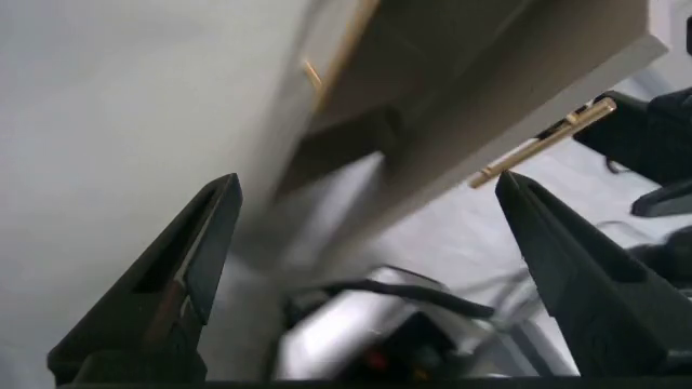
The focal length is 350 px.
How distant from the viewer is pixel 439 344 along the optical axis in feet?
2.06

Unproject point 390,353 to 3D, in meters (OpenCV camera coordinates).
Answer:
(0.078, 0.259, 0.586)

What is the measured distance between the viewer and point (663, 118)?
0.28m

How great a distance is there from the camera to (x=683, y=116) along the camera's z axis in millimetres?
271

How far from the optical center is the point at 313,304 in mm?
590

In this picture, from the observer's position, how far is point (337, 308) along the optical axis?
572 mm

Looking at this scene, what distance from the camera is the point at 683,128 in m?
0.27

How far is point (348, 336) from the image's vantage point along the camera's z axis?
1.859 ft

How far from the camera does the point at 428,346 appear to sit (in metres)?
0.62

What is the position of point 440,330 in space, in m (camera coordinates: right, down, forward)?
(0.175, 0.238, 0.638)

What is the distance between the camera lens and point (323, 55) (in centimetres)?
27.2
